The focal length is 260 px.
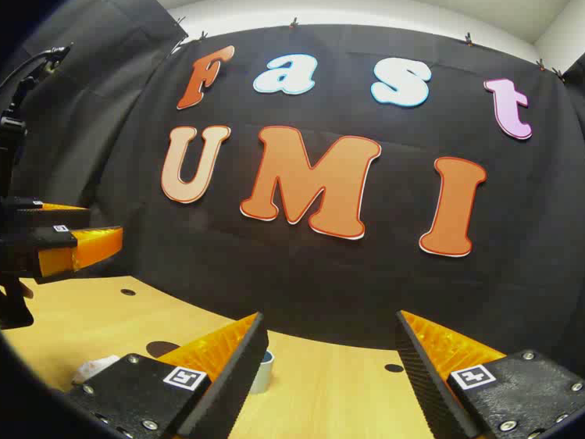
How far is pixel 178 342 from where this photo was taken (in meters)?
0.467

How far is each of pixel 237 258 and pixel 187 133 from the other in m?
0.509

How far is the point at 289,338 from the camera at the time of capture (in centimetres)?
64.6

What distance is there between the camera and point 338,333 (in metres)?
0.633

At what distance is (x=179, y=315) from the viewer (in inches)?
24.12

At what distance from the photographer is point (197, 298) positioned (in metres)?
0.728

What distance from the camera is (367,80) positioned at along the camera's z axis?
0.648m

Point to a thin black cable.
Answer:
(26, 62)

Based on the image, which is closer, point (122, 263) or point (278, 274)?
point (278, 274)

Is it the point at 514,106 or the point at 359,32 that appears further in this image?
the point at 359,32

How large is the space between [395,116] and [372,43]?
1.286ft

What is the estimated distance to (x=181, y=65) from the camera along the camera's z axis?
0.818 m

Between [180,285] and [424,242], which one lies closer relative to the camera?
[424,242]

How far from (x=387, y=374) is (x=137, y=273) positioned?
0.888 m

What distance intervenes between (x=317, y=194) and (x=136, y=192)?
68.1 cm

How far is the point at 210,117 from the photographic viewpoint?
2.459 ft

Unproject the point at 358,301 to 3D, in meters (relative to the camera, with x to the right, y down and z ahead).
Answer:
(0.169, 0.251, 0.620)

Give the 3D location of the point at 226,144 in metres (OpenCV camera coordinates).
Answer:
(-0.211, -0.259, 0.722)
